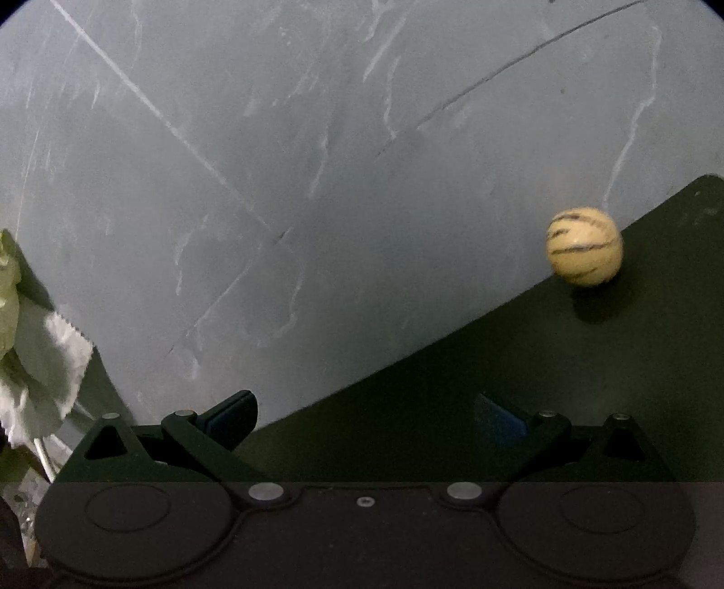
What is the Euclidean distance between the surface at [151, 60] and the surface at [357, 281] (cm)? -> Roughly 24.8 centimetres.
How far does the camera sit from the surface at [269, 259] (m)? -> Roughly 0.256 metres.
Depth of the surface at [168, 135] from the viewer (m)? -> Roughly 0.201 metres.
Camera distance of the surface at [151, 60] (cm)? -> Roughly 16.2 centimetres.
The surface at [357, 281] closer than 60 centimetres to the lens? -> Yep.
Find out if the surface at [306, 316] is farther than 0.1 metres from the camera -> Yep.
